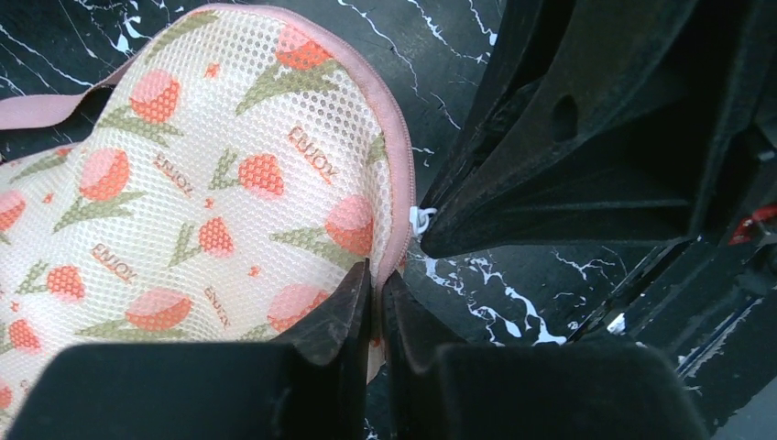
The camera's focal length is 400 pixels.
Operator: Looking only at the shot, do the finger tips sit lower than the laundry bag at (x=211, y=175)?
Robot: yes
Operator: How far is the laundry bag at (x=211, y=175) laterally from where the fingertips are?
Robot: left by 6.9 cm
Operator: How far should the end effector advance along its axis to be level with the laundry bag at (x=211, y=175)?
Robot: 3.8 cm
